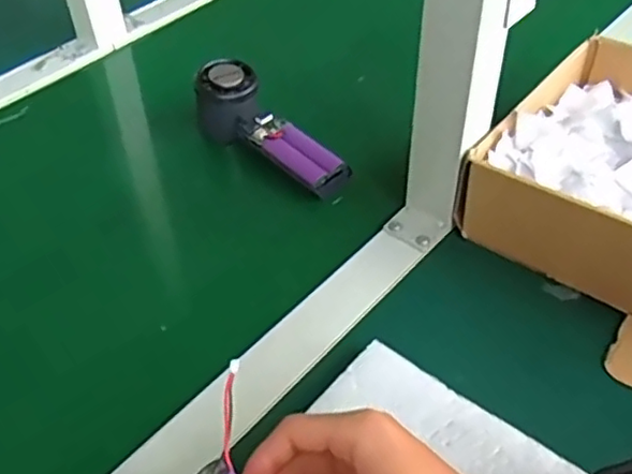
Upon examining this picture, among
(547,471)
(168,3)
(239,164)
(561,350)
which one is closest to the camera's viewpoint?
(547,471)

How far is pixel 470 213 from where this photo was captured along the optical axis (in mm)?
486

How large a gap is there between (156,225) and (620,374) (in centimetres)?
58.0

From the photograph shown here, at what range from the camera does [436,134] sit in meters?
0.47

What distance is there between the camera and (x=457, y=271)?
481mm

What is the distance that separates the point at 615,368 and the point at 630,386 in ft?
0.05

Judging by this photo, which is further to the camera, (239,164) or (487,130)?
(239,164)

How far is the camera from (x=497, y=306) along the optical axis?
0.46 meters

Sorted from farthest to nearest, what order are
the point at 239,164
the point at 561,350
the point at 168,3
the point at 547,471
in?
the point at 168,3 > the point at 239,164 > the point at 561,350 > the point at 547,471

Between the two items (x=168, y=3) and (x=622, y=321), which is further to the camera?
(x=168, y=3)

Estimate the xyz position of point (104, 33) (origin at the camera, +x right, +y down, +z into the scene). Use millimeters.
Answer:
(-229, -221, 719)

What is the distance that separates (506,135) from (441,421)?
0.711ft

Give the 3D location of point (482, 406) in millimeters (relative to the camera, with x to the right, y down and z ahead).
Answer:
(96, 98, 392)

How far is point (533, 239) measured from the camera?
0.46 metres

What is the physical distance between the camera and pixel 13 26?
2.922 ft

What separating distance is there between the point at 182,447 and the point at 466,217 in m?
0.25

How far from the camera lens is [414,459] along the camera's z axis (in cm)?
30.2

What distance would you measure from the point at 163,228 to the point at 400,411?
1.750 feet

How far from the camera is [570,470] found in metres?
0.36

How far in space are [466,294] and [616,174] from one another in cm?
12.5

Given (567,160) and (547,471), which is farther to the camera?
(567,160)

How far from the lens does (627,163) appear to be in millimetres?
449

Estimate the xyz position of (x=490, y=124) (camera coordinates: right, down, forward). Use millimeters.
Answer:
(123, -79, 479)
